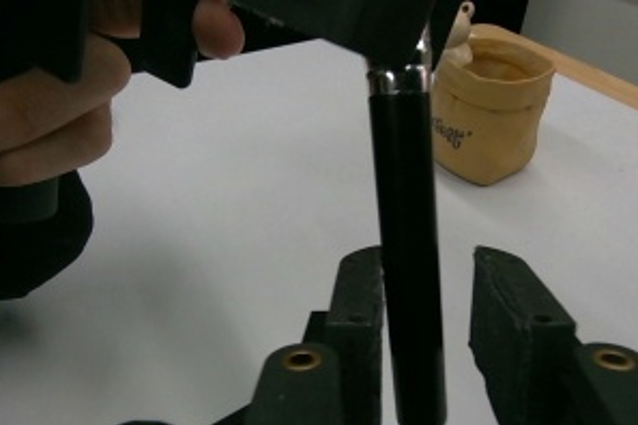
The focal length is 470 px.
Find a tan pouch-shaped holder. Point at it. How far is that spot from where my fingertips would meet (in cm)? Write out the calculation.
Where the fingertips would meet: at (424, 284), depth ≈ 11.2 cm
Tan pouch-shaped holder: at (490, 91), depth ≈ 28.3 cm
Forward = object depth − fingertip depth = 28.3 − 11.2 = 17.1 cm
Right of the fingertips ≈ 5.4 cm
Down from the fingertips ≈ -10.7 cm
Distance = √(forward² + right² + down²) = √(17.1² + 5.4² + (-10.7)²) = 20.9 cm
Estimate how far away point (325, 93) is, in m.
0.436
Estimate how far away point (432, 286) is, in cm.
8.4
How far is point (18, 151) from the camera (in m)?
0.135
